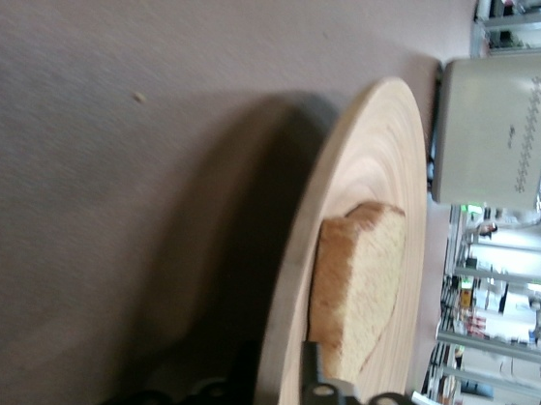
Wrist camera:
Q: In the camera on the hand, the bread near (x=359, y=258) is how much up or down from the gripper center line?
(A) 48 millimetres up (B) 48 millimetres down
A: A
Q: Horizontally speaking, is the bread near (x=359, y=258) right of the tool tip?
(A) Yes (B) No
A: A
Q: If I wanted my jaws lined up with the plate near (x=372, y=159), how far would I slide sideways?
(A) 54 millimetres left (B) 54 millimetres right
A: B
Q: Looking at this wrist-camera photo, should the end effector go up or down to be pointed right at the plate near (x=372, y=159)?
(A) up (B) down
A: A
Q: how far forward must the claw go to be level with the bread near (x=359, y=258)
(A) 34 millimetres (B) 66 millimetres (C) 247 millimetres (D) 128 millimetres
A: A
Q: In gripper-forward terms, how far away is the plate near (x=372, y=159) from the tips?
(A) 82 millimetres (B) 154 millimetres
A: A
